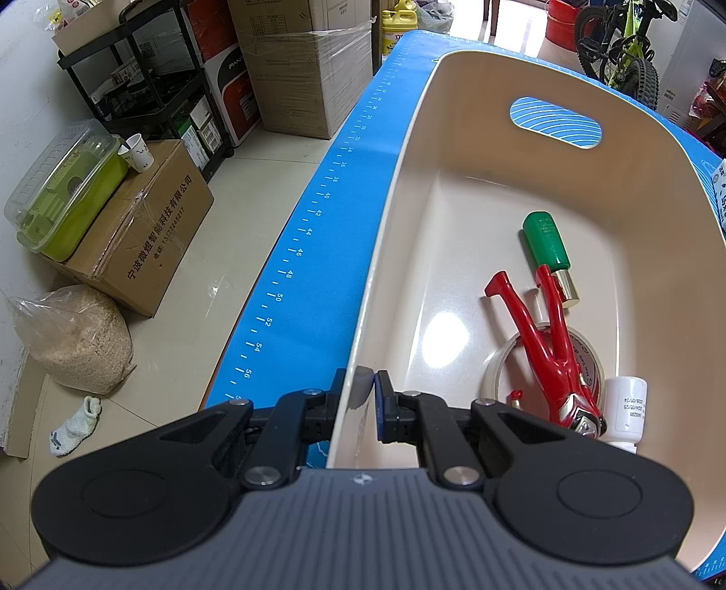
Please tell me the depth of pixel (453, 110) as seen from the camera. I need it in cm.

About 22.2 cm

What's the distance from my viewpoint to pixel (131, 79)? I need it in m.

About 0.605 m

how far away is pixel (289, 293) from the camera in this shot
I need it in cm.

About 23.9 cm

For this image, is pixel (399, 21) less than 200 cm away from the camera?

Yes

